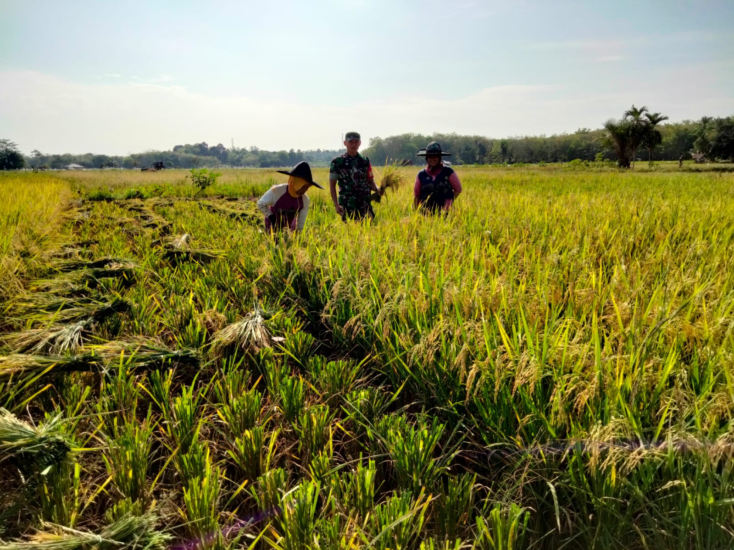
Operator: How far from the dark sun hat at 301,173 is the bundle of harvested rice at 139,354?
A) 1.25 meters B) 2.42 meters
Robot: B
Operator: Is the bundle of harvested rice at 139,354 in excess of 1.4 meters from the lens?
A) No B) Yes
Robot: B
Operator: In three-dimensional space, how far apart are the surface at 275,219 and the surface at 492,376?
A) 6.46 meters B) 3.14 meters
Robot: B
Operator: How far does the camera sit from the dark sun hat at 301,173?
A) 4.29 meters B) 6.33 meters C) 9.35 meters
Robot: A
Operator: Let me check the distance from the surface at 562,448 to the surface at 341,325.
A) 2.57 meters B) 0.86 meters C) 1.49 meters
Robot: C
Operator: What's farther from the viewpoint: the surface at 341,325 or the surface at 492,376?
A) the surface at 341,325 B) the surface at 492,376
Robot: A
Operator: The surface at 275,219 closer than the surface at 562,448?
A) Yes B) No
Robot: B
